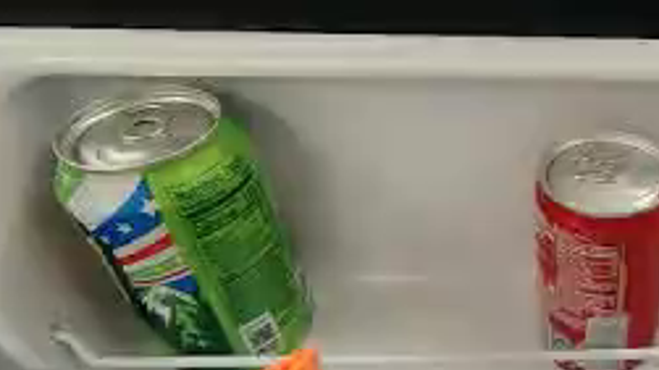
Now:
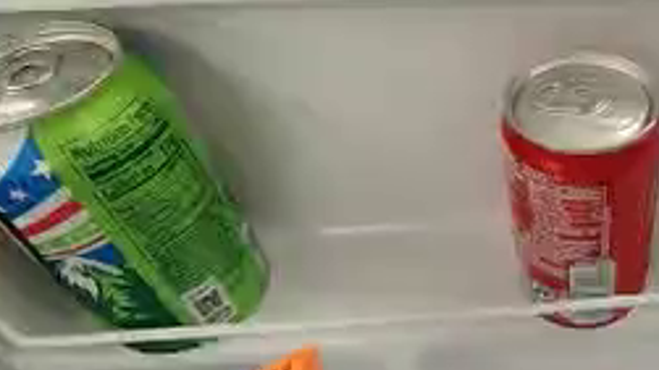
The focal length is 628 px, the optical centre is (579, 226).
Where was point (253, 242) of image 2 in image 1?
[304, 284]
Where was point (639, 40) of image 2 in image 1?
[655, 124]
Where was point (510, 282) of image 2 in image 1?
[532, 332]
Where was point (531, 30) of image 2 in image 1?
[564, 111]
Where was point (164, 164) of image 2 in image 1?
[244, 209]
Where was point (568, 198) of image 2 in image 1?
[589, 255]
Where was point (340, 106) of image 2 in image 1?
[392, 167]
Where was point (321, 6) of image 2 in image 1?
[389, 84]
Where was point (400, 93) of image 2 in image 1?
[446, 159]
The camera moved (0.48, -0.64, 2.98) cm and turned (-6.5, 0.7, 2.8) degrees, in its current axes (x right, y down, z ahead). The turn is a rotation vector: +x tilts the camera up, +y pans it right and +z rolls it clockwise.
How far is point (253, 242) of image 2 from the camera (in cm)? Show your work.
Match in image 1: (304, 284)
Lens distortion: small
With the camera's turn undone = (304, 284) rotated by (6.5, -0.7, -2.8) degrees = (298, 226)
Disparity in x = 298 - 253 = 45 px
Pixels from centre = 298 - 579 = -281 px
Depth = (focal length * move right - pixels from centre * move ahead) / disparity = (628 * 0.48 - (-281) * 2.98) / 45 = (301.44 - (-837.38)) / 45 = 1138.82 / 45 = 25.3 cm
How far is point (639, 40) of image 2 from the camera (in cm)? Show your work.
Match in image 1: (655, 124)
Lens distortion: small
With the camera's turn undone = (655, 124) rotated by (6.5, -0.7, -2.8) degrees = (642, 46)
Disparity in y = 46 - 40 = 6 px, too small to triangulate
Depth ≈ 23.1 cm
